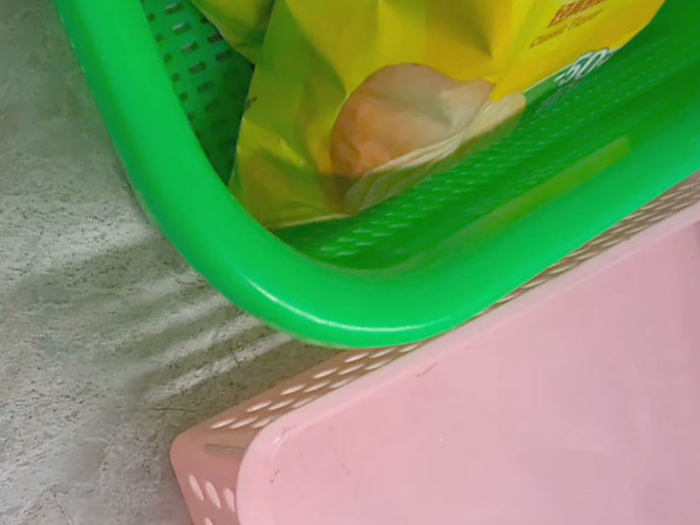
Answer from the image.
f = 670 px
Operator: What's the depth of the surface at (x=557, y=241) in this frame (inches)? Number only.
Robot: 7.7
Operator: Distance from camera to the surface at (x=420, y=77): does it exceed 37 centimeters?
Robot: No
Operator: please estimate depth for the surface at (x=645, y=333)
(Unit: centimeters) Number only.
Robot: 37.1
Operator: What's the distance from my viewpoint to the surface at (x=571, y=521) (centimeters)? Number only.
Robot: 32.9
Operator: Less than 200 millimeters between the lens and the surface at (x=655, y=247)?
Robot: No
